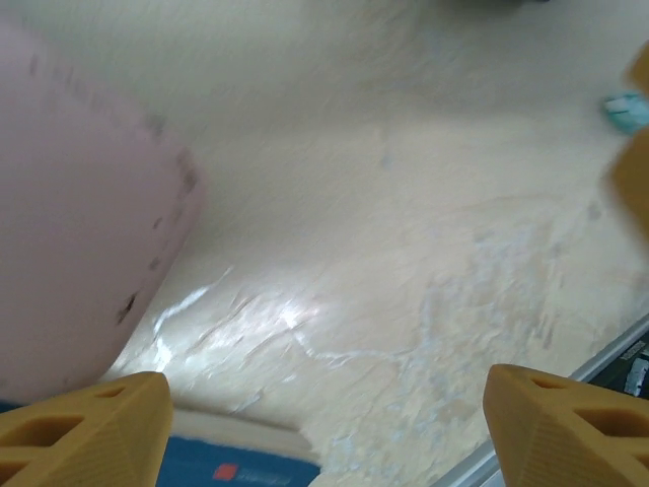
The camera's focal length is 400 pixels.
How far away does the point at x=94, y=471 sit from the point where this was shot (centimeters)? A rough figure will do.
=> About 7 cm
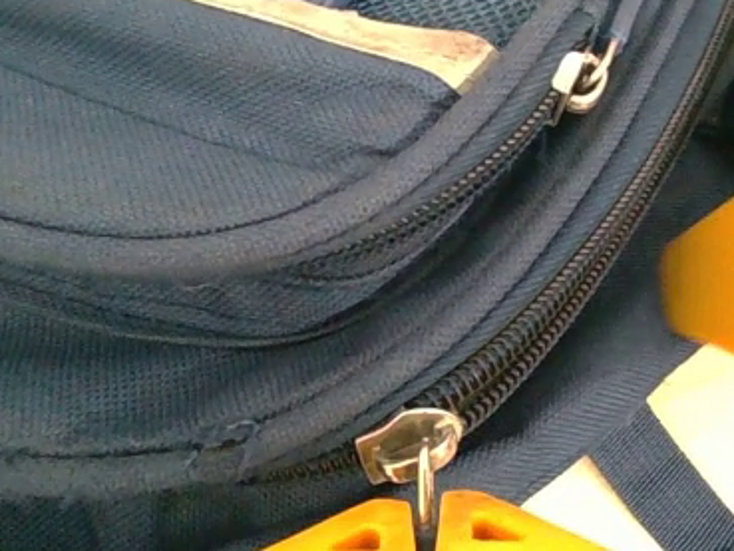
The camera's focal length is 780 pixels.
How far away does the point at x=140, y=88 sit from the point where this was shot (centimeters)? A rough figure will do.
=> About 10 cm
